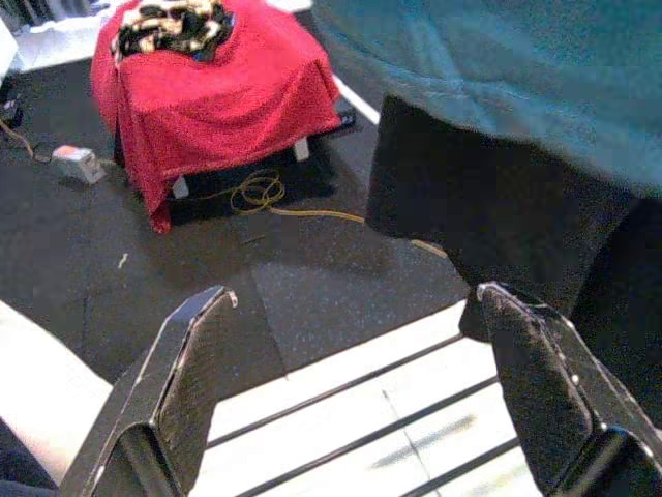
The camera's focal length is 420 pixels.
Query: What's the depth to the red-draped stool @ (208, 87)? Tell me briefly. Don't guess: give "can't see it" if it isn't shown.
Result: 42.5 in, roughly.
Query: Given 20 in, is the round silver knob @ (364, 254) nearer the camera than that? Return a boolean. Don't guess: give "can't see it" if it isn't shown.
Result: can't see it
